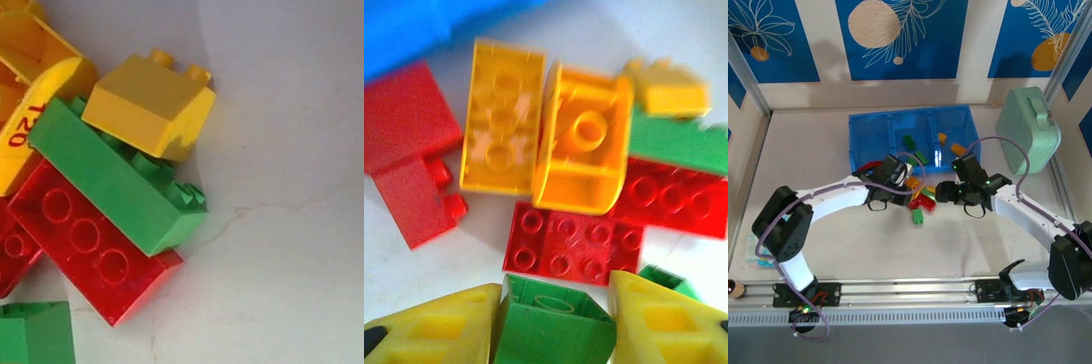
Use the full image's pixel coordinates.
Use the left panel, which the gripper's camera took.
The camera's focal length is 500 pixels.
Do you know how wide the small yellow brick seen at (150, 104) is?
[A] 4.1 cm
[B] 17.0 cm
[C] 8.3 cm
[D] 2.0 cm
A
